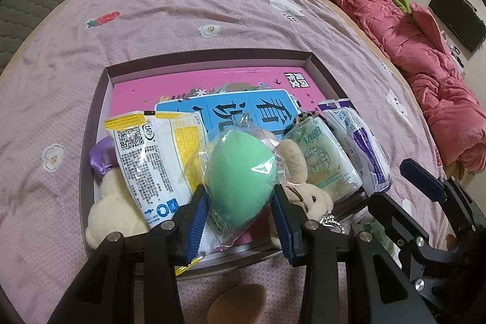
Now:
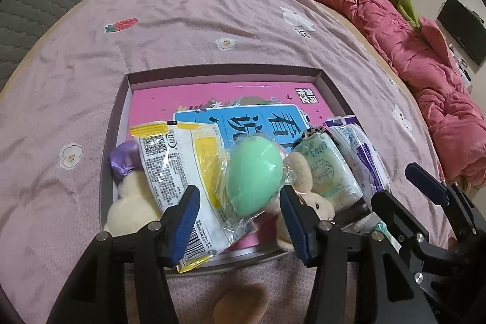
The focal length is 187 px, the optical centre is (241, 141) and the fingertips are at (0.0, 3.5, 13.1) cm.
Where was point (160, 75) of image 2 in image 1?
[141, 66]
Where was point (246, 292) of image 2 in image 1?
[241, 293]
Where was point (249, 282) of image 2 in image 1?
[243, 282]
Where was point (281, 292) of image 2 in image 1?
[279, 290]
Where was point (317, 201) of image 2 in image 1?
[313, 193]
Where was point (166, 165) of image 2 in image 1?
[143, 160]
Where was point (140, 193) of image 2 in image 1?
[119, 192]
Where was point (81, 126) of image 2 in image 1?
[62, 125]
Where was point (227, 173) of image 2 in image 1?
[212, 165]
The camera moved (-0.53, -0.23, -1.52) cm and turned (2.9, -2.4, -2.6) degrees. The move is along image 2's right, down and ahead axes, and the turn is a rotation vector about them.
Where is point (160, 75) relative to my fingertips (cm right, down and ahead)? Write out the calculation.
Match in image 1: (141, 66)
Lens distortion: too large to triangulate
Depth by eye ≈ 22.1 cm
Right of the camera ≈ -10.7 cm
Down from the camera ≈ -8.7 cm
Offset = (right, down, depth) - fingertips = (-10.7, -8.7, 22.1) - (0.0, 3.5, 13.1) = (-10.7, -12.2, 9.0) cm
Between the fingers? no
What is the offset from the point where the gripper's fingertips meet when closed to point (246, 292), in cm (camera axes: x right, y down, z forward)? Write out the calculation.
Match in image 1: (241, 293)
Lens distortion: significant, but it mostly cancels in the depth
Without the rotation = (241, 293) rotated by (-2.9, 2.4, 2.6) degrees = (242, 309)
Disparity in y = 309 - 292 = 17 px
Pixels from centre = 309 - 141 = 168 px
Depth = (focal length * move down - pixels from centre * move ahead) / disparity = (187 * (-0.23) - 168 * (-1.52)) / 17 = (-43.01 - (-255.36)) / 17 = 212.35 / 17 = 12.5 cm
Right of the camera ≈ 0.4 cm
Down from the camera ≈ 13.3 cm
Offset = (right, down, depth) - fingertips = (0.4, 13.3, 12.5) - (0.0, 3.5, 13.1) = (0.4, 9.8, -0.6) cm
Between the fingers? no
